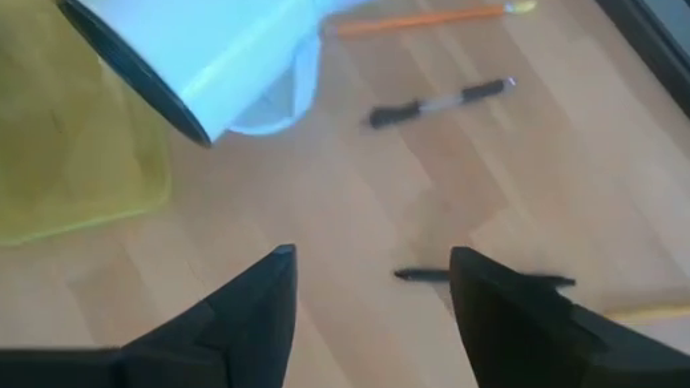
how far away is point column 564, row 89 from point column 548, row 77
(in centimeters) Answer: 1.8 centimeters
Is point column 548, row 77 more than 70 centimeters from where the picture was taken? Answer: No.
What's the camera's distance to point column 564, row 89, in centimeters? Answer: Somewhere near 39.2 centimeters.
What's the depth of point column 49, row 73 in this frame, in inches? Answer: Around 13.3 inches.
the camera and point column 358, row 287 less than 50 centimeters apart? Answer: Yes.
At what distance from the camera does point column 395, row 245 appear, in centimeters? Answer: Roughly 33.9 centimeters from the viewpoint.
